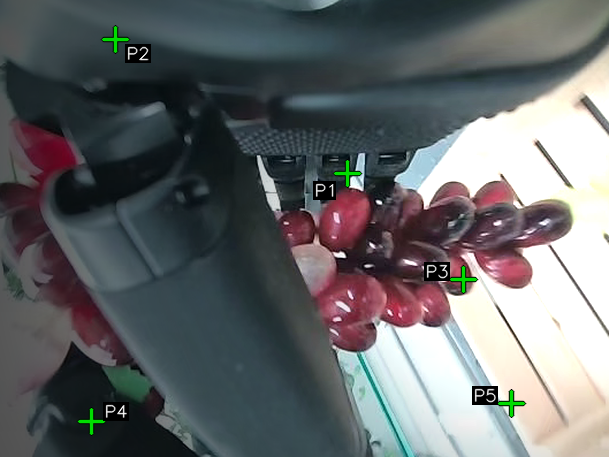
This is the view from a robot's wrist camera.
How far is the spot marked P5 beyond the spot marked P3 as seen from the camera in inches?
10.4
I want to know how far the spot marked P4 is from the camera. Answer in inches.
5.2
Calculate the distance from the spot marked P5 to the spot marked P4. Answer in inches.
17.9
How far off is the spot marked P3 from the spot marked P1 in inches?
2.6
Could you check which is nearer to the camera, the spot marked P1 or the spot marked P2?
spot marked P2
